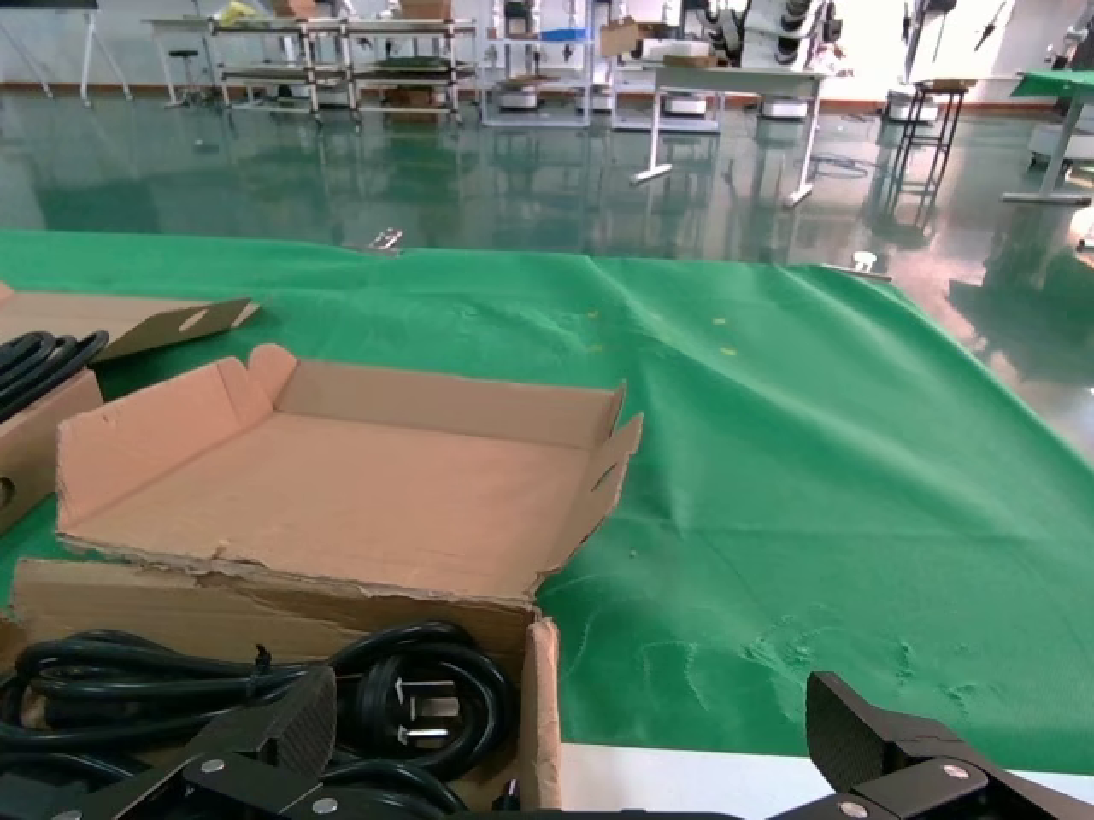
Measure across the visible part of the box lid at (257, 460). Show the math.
Physical size ≈ 26.9 cm
Endpoints: (58, 439), (618, 498)
Size in pixels = √((618 − 58)² + (498 − 439)²) = 563 px
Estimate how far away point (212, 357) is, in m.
0.53
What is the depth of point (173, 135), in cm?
454.3
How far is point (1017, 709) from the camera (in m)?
0.27
